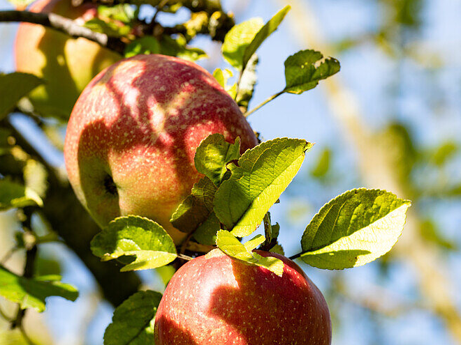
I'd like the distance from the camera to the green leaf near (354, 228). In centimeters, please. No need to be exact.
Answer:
38
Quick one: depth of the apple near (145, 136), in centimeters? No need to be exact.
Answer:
39
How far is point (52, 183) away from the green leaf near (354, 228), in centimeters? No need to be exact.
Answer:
22
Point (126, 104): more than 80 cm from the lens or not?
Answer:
No.
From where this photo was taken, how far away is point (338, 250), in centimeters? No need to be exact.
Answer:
38
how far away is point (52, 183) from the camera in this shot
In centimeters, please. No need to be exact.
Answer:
53
